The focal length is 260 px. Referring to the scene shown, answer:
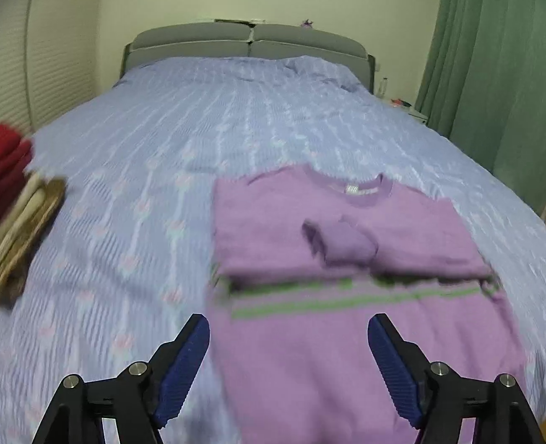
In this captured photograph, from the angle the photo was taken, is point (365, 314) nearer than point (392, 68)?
Yes

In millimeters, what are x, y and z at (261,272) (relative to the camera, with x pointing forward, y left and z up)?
(213, 10, -43)

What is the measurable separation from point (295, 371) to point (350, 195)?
25.6 cm

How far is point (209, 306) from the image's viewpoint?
0.655 ft

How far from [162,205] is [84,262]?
0.385 ft

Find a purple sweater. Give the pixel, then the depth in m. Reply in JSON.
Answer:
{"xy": [333, 342], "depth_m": 0.192}

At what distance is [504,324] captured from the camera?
0.669 feet

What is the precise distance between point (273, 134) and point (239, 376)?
0.417 metres

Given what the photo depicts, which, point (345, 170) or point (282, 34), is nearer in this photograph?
point (345, 170)

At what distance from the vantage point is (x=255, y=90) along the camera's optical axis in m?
0.858

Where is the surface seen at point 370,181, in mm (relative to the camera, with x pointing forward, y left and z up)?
(394, -157, 69)

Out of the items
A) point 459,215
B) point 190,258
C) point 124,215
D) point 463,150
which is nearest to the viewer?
point 190,258

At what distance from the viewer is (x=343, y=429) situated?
137 mm

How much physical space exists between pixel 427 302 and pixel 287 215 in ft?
0.599

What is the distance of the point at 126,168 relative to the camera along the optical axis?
34.5 cm

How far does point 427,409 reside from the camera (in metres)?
0.048

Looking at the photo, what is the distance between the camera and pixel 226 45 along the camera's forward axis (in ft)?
4.783

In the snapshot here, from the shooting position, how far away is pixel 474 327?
0.205 m
